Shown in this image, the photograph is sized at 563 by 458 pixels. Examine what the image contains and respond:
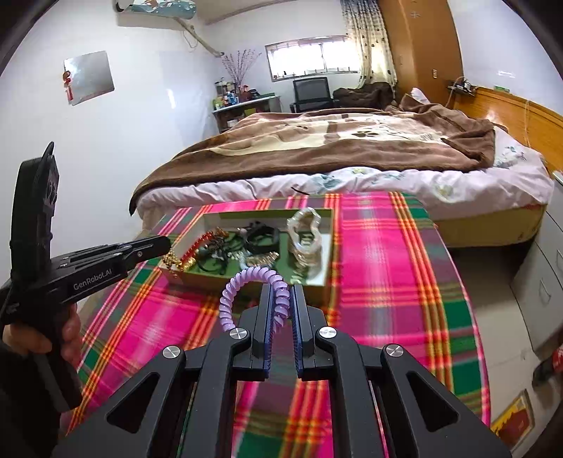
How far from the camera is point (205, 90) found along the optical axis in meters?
2.015

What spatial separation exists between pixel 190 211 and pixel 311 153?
19.60 inches

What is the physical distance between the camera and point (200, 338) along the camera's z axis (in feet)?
0.737

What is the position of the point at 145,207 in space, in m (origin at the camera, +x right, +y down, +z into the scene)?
(-0.547, -0.119, 0.757)

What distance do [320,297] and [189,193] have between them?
631 mm

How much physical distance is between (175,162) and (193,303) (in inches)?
30.84

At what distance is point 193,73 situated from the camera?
1767 millimetres

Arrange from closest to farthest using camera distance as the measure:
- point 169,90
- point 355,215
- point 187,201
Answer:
point 355,215
point 187,201
point 169,90

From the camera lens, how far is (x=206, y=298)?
10.79 inches

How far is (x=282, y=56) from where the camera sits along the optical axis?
2.045 m

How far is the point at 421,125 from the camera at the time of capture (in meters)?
1.059

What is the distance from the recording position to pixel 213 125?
225.9 cm

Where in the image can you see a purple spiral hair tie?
(246,282)

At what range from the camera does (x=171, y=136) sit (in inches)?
64.48

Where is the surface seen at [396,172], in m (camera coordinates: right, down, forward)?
(0.343, -0.190, 0.554)

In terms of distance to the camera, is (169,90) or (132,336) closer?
(132,336)

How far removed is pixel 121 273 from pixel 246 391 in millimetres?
154

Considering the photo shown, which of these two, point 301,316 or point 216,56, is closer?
point 301,316
